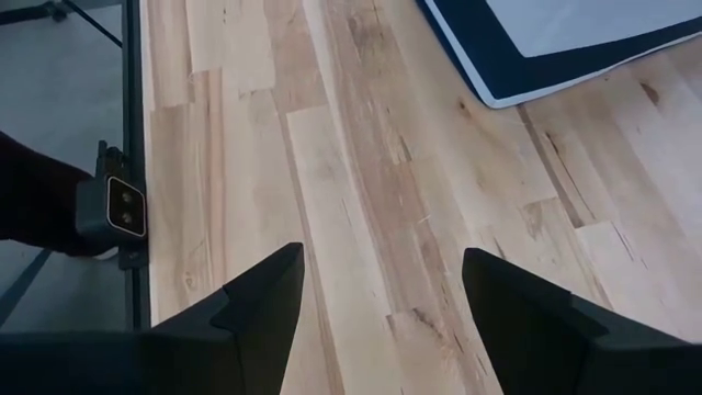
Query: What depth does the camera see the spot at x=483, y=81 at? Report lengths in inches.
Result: 13.7
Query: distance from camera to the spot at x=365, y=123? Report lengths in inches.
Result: 13.6
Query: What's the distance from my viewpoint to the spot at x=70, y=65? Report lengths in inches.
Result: 50.1
